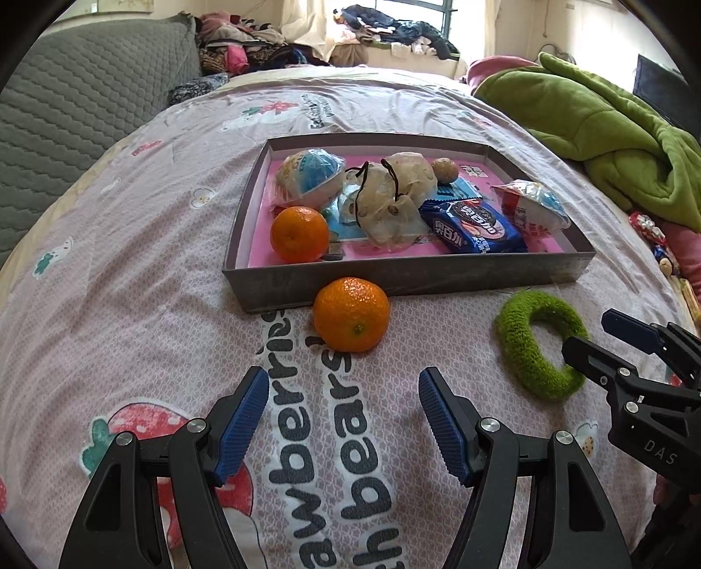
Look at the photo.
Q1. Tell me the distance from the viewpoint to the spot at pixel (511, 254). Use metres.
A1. 0.151 metres from the camera.

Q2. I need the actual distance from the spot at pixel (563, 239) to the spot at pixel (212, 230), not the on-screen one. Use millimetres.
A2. Estimated: 332 millimetres.

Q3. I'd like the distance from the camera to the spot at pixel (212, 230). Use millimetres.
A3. Looks like 206 millimetres.

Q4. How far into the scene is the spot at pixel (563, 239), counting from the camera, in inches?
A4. Somewhere near 7.9 inches.

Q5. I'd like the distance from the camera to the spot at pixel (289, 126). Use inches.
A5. That's 14.2 inches.

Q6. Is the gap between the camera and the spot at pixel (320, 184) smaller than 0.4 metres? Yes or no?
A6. Yes.

